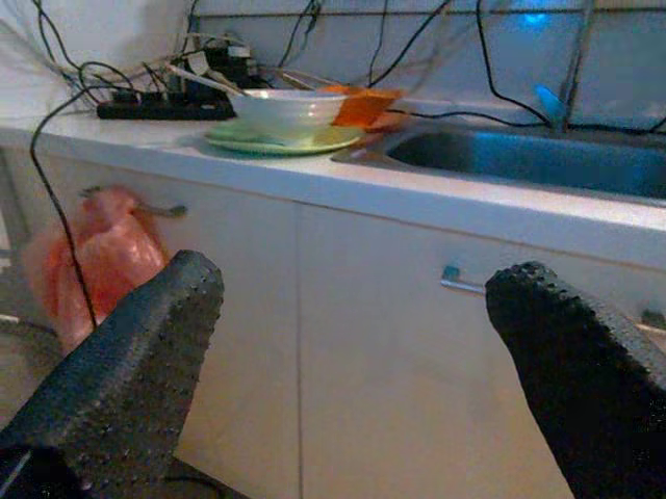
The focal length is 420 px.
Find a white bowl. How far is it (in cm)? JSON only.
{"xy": [285, 114], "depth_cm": 51.9}
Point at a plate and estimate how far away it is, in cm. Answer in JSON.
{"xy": [232, 134], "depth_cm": 58.1}
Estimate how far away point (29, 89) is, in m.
0.783
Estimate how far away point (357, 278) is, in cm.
49.3
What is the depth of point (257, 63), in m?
0.972
